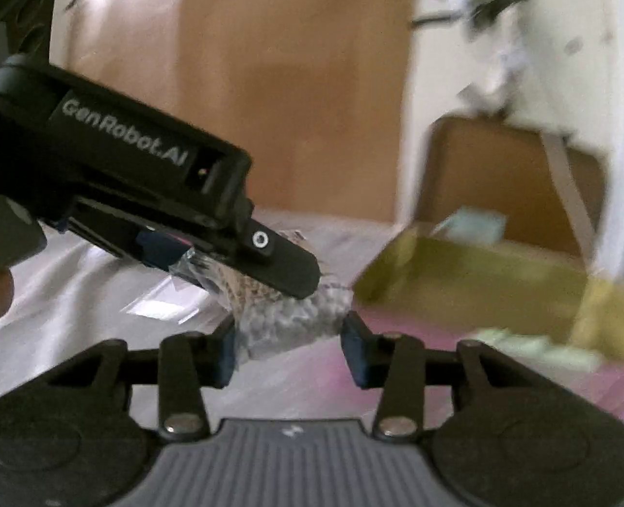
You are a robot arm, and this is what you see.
1. Work out how far the cardboard panel at 279,83 is from the tin at 493,291.
1) 1.449m 2) 0.806m 3) 0.448m 4) 2.605m
3)
2. Distance of the cardboard panel at 279,83 from the lens?
1) 0.183m 2) 0.532m 3) 0.905m 4) 0.312m
2)
3. What's the depth of the spot at 290,188 in this frame?
1) 0.962m 2) 1.571m 3) 0.589m
3)
4. What's the camera's distance to the tin at 493,291?
1) 0.302m 2) 0.446m
2)
5. What's the 3D distance the spot at 290,188 to the spot at 103,14?
1) 0.789m 2) 1.111m 3) 1.565m 4) 0.560m
4)
6. How far off is the spot at 103,14 from whoever took this picture?
1) 1.687m 2) 0.955m 3) 0.306m 4) 0.541m
4)
